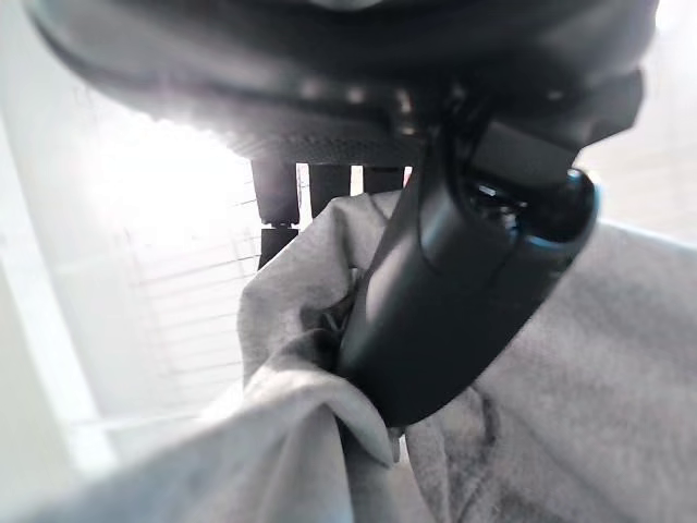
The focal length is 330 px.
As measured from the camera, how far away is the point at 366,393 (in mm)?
71

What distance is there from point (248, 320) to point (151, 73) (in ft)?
0.199

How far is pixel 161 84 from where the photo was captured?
52 mm

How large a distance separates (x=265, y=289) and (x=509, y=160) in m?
0.068

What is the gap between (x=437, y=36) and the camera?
4.3 cm

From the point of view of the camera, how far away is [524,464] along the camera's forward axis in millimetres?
78

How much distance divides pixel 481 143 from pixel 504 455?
0.231 ft

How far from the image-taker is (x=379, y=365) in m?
0.067

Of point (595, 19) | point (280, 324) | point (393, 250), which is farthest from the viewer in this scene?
point (280, 324)

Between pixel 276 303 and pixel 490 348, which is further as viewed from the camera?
pixel 276 303

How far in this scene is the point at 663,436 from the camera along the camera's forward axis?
7.9 centimetres

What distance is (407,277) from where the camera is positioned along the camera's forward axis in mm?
58

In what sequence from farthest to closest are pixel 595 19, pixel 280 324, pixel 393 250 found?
pixel 280 324 > pixel 393 250 > pixel 595 19

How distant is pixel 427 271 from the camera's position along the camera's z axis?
0.055 m

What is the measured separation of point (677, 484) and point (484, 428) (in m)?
0.050

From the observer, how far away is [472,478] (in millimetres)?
78

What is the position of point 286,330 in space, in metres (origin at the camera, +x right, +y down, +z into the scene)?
(-0.021, 0.015, 0.091)

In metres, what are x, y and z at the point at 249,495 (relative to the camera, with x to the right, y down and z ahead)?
(-0.023, 0.044, 0.067)

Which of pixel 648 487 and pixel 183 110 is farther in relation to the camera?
pixel 648 487

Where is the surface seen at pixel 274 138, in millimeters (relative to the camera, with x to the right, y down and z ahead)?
(-18, -28, 67)

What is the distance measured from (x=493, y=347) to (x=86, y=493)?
0.263 ft

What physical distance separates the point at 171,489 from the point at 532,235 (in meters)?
0.076

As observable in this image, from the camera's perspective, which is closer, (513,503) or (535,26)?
(535,26)
